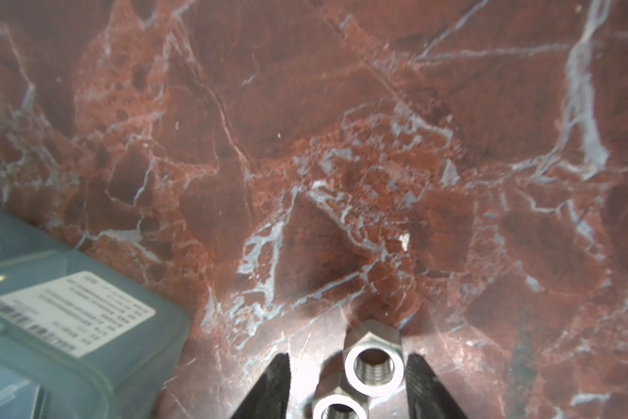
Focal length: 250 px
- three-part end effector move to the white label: 92 mm left; 23 mm up; 3 mm forward
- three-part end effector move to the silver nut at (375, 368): 14 mm right; 14 mm down; 9 mm forward
